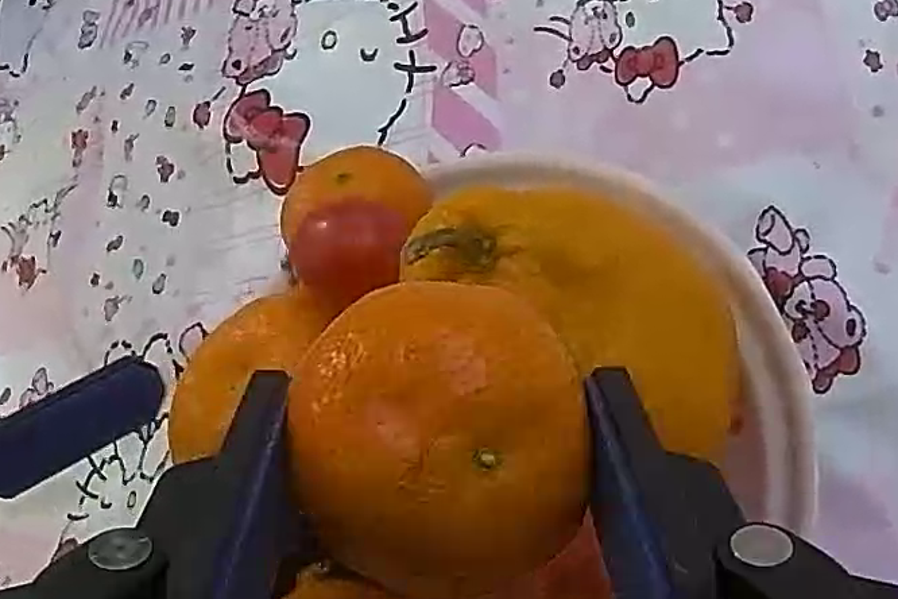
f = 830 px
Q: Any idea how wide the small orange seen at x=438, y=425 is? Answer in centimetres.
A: Around 3.9 centimetres across.
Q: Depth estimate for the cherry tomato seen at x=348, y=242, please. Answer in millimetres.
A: The camera is 225 millimetres from the cherry tomato seen at x=348, y=242.
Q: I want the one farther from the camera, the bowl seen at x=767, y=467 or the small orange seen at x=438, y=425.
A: The bowl is further.
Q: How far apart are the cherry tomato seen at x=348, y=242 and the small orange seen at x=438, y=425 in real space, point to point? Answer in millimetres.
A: Estimated: 128 millimetres.
